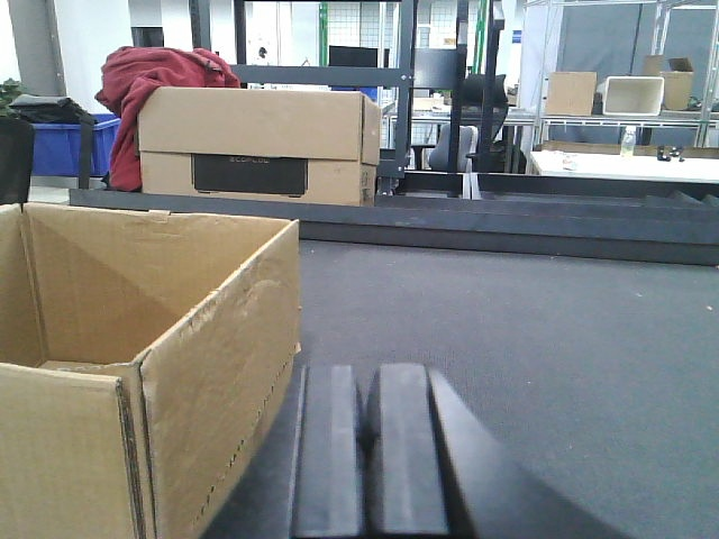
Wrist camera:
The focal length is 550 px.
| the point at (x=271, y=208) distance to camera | 42.5 inches |
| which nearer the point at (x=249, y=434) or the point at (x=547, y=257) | The point at (x=249, y=434) |
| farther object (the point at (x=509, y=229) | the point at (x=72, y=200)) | The point at (x=72, y=200) |
